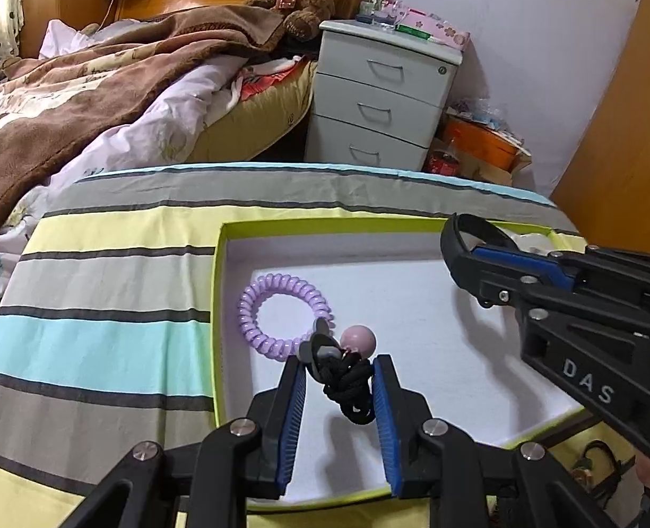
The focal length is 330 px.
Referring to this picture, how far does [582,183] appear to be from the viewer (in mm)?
909

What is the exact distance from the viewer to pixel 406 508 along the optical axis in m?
0.119

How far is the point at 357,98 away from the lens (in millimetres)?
867

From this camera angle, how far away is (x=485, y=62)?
98.7cm

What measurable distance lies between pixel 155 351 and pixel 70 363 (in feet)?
0.186

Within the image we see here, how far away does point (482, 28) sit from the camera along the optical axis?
90.1 centimetres

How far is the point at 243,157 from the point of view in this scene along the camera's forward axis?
0.767m

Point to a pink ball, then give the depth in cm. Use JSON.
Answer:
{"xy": [358, 341], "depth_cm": 13.1}

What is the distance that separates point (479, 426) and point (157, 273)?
0.703ft

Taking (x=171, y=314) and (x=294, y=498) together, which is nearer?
(x=294, y=498)

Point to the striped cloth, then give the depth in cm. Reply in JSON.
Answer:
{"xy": [97, 339], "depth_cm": 15.2}

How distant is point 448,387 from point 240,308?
125mm

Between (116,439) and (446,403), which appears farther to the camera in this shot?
(446,403)

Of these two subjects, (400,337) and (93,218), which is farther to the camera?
(93,218)

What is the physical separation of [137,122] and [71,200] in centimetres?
26.8

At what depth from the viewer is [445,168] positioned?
100.8 centimetres

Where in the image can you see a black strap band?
[485, 228]

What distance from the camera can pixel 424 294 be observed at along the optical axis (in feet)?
0.685

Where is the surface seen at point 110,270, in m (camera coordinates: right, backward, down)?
(-0.144, -0.185, 0.003)

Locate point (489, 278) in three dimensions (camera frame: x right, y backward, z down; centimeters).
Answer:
(7.6, -13.7, 0.6)

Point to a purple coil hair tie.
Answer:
[284,313]
